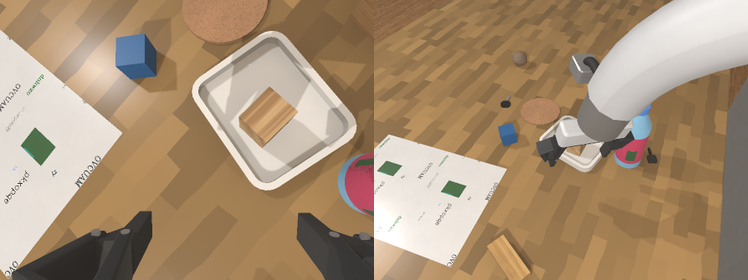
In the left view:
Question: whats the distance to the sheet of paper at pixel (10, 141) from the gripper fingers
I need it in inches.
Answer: 11.5in

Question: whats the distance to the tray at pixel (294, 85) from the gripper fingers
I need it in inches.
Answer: 6.4in

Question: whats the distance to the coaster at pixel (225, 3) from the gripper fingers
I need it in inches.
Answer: 9.3in

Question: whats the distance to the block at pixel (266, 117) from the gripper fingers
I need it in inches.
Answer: 3.8in

